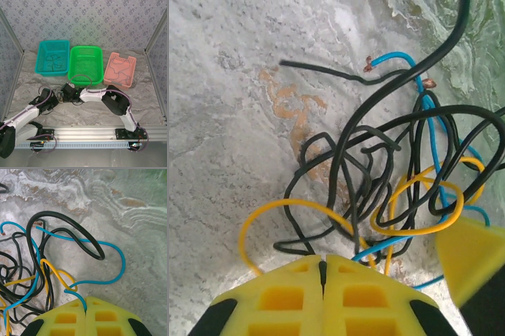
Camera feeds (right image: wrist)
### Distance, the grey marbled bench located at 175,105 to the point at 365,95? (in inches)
approximately 2.8 inches

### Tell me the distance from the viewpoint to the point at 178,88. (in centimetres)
approximately 7.9 centimetres

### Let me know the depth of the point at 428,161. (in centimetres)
approximately 13.7 centimetres

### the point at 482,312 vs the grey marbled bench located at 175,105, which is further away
the point at 482,312

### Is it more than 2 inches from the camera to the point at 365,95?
yep

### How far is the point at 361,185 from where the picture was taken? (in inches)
approximately 4.6 inches

